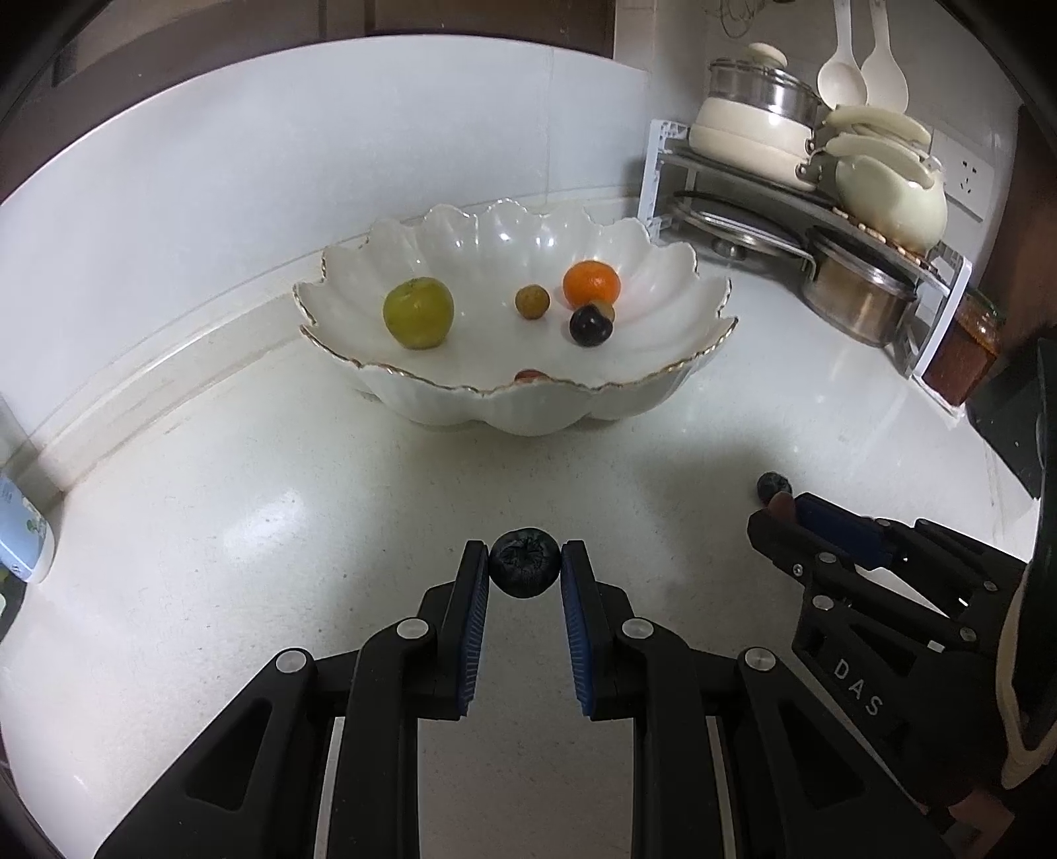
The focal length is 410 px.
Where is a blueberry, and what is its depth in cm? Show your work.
Position in the image: (524, 572)
Opposite edges: (499, 587), (550, 535)
Size in the image = √((550 - 499)² + (587 - 535)²) = 73 px
Real size ≈ 2.1 cm
Distance from the camera = focal length × real size / size in the image = 410 × 2.1 / 73 = 11.8 cm
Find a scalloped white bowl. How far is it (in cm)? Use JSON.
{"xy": [529, 404], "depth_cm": 16.1}
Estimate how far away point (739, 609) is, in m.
0.159
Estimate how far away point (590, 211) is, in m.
0.443
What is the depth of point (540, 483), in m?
0.207
